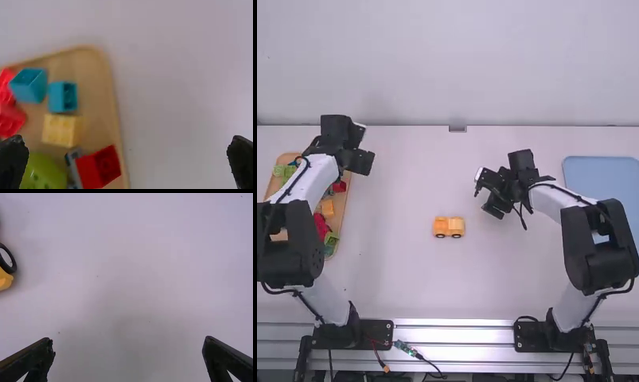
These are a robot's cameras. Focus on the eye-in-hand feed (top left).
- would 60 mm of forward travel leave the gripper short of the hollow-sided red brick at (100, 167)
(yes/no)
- yes
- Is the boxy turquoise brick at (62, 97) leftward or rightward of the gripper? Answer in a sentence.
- To line up with the boxy turquoise brick at (62, 97), the gripper must shift left.
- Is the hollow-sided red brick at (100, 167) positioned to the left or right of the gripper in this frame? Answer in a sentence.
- To line up with the hollow-sided red brick at (100, 167), the gripper must shift left.
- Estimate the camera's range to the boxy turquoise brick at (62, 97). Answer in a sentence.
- The z-distance from the camera to the boxy turquoise brick at (62, 97) is 221 mm.
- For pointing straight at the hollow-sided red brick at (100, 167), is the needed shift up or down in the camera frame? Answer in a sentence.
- To point right at the hollow-sided red brick at (100, 167), the image-frame shift for the gripper is down.
